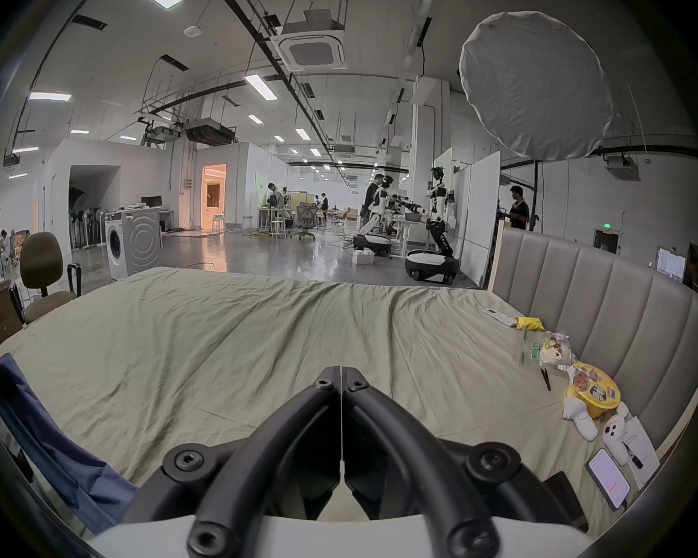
> I'm trying to figure out if the point at column 285, row 139 or the point at column 178, row 191 is closer to the camera. Which?
The point at column 178, row 191 is nearer.
> How far back from the lens is the point at column 180, row 162?
5.2m from the camera.
> Check if the point at column 366, row 408 is closer to camera than the point at column 216, row 192. Yes or no?
yes
> Distance between the point at column 178, row 191 and the point at column 180, row 162 please
Somewhere around 1.0m.
> How far does the point at column 216, row 192 sit from the point at column 504, row 155?
Straight line: 11.1m.
> how far is the point at column 366, row 408 from the point at column 402, row 133 in real life
Close to 8.0m.
